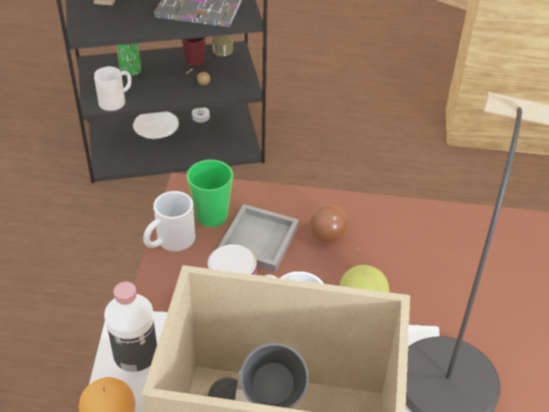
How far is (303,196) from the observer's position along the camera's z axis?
147.3 centimetres

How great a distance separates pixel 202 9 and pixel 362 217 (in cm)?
109.8

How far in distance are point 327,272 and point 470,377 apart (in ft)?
0.970

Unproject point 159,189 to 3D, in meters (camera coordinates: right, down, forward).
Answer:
(-0.362, -0.053, 2.518)

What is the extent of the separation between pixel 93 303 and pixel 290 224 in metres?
0.967

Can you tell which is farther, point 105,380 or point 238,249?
point 238,249

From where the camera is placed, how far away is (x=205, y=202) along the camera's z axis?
1.360 metres

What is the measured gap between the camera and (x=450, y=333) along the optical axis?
1.258 m

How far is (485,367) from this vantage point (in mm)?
1191

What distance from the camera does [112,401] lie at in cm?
108.0

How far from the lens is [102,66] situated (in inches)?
99.66

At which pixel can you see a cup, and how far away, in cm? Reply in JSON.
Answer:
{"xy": [210, 201], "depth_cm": 135.7}

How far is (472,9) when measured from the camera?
2450 millimetres

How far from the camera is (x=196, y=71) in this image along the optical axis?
252.2 centimetres

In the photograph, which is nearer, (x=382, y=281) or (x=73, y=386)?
(x=382, y=281)

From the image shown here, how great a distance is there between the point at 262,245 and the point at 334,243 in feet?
0.409

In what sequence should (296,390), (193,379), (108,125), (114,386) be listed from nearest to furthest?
1. (296,390)
2. (114,386)
3. (193,379)
4. (108,125)

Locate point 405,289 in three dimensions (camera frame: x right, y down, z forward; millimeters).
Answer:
(217, 139, 1320)
